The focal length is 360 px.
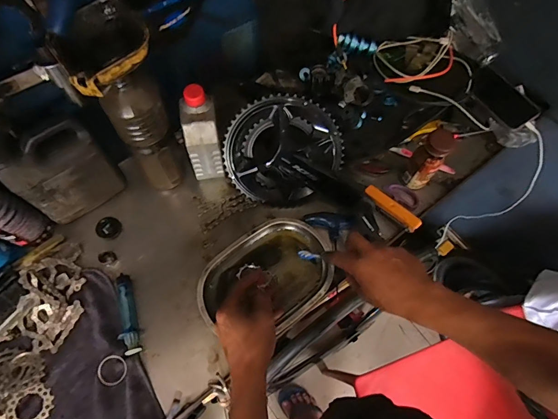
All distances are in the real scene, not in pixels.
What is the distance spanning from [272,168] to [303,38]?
0.277 meters

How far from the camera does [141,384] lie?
0.525 m

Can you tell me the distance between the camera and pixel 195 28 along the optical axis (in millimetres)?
563

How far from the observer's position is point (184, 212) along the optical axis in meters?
0.663

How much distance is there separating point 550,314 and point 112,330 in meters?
0.833

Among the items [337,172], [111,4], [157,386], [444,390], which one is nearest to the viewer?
[111,4]

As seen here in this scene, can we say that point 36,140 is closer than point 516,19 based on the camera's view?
Yes

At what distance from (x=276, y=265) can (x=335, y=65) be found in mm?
407

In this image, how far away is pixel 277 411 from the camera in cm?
125.2

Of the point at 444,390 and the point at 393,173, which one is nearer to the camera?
the point at 393,173

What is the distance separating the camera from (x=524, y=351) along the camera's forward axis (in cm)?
39.5

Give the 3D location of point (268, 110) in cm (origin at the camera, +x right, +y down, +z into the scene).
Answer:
(-1.6, -15.5, 56.6)

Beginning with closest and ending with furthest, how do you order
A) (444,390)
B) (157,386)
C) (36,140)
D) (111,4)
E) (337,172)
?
(111,4) < (36,140) < (157,386) < (337,172) < (444,390)

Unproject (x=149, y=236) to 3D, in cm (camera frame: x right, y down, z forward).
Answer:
(-22.6, 4.7, 63.9)

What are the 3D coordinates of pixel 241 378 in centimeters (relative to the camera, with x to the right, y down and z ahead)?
(-4.3, 19.8, 42.8)

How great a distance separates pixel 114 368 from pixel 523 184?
34.89 inches

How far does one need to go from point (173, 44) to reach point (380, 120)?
1.238 ft

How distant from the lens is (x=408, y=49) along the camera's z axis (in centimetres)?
72.6

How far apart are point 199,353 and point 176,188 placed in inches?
11.52

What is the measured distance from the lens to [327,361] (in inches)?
51.62

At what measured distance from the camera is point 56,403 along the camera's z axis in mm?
523

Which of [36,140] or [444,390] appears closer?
[36,140]

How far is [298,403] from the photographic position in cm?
123.6
